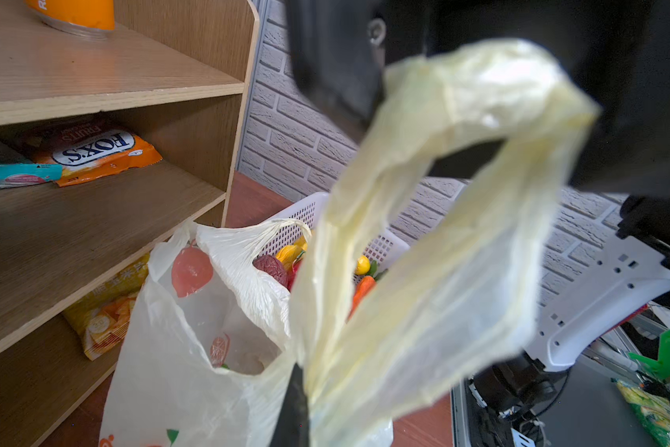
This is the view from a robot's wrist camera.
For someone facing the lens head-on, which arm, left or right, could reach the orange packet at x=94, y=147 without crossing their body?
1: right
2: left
1
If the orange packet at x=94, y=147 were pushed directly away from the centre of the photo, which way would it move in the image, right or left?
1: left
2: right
1
